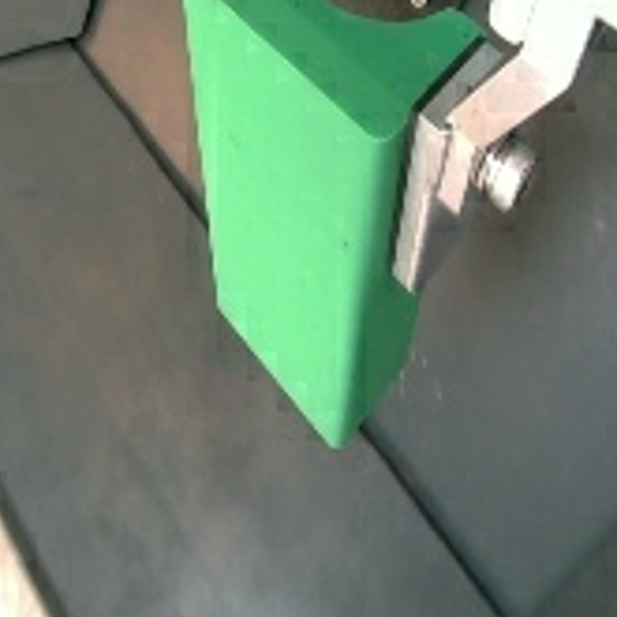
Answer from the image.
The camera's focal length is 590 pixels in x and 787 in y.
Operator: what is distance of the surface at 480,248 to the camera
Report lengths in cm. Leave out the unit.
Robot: 35.1
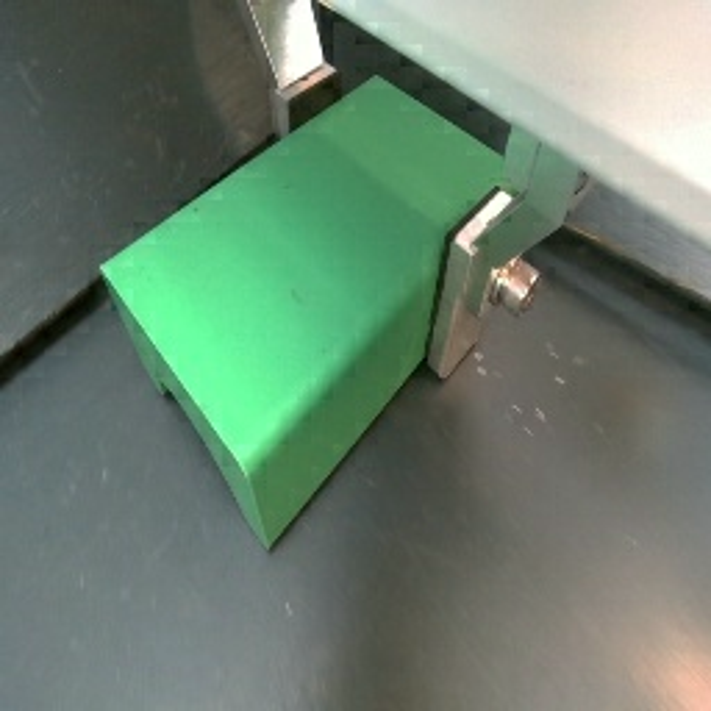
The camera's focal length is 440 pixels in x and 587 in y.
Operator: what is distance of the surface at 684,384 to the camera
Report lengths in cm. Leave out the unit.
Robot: 13.4
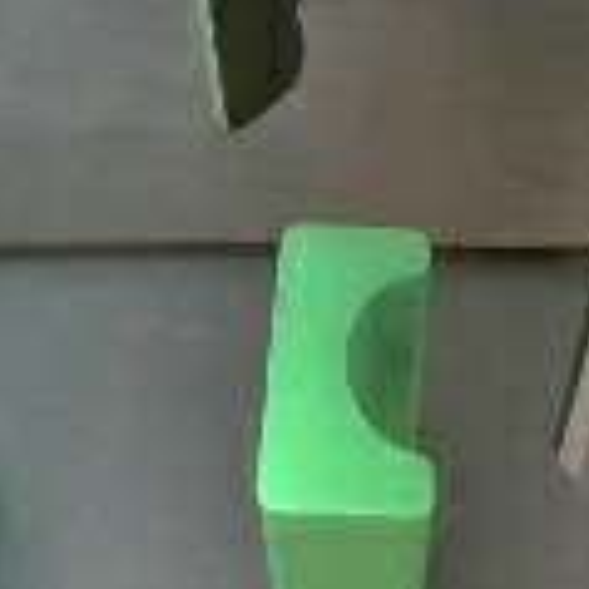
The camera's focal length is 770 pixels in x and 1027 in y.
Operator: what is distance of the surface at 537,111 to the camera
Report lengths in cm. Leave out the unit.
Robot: 30.0
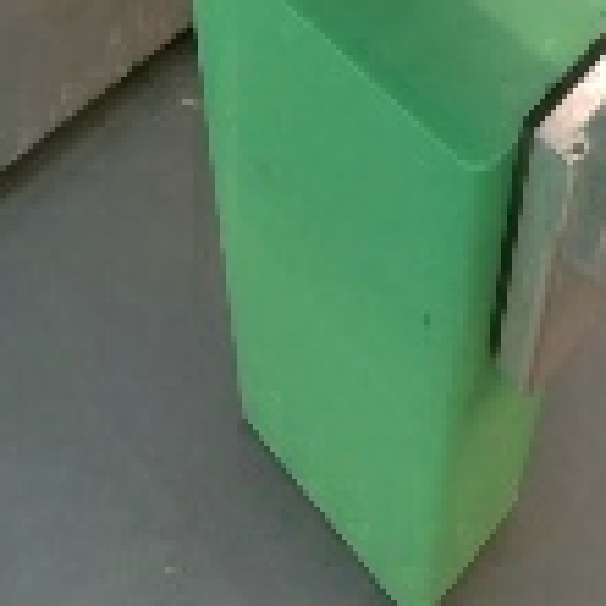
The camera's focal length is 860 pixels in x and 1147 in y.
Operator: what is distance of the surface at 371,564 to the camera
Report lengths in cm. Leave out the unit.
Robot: 18.1
